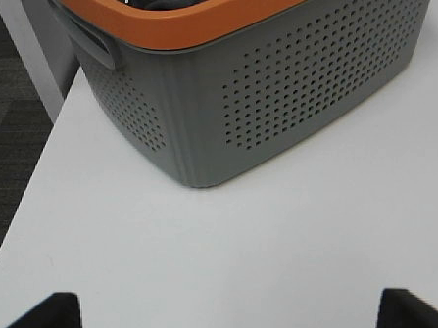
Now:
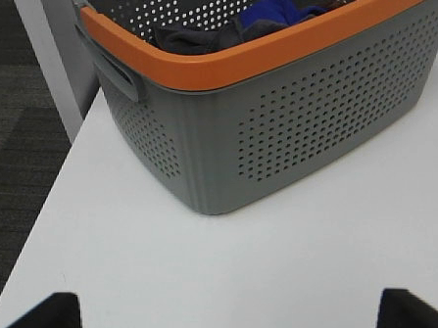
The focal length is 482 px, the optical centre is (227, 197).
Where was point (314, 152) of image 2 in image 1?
[304, 116]
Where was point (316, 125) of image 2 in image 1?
[304, 87]
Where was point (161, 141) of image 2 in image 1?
[142, 111]
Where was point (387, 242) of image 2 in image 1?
[385, 205]
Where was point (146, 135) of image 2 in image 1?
[127, 107]
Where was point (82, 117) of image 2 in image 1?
[63, 98]
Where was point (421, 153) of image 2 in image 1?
[416, 113]
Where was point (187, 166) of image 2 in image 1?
[172, 137]
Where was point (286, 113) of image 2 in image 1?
[272, 73]
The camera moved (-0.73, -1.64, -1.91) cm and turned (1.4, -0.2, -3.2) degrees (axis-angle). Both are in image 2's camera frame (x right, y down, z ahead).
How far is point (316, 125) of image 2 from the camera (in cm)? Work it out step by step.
Same point in image 1: (304, 87)
Lens distortion: small
Without the rotation = (304, 87) rotated by (-1.4, 0.2, 3.2) degrees = (311, 104)
Parallax in y = 104 − 125 = -21 px
Pixels from centre = 104 − 197 = -93 px
Depth = (focal length × move down − pixels from centre × move ahead) ÷ parallax = (482 × (-1.64) − (-93) × (-1.91)) ÷ (-21) = (-790.48 − 177.63) ÷ (-21) = -968.11 ÷ (-21) = 46.1 cm
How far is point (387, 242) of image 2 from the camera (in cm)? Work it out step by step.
Same point in image 1: (385, 205)
Lens distortion: small
Without the rotation = (385, 205) rotated by (-1.4, 0.2, 3.2) degrees = (386, 226)
Parallax in y = 226 − 242 = -16 px
Pixels from centre = 226 − 197 = 29 px
Depth = (focal length × move down − pixels from centre × move ahead) ÷ parallax = (482 × (-1.64) − 29 × (-1.91)) ÷ (-16) = (-790.48 − (-55.39)) ÷ (-16) = -735.09 ÷ (-16) = 45.9 cm
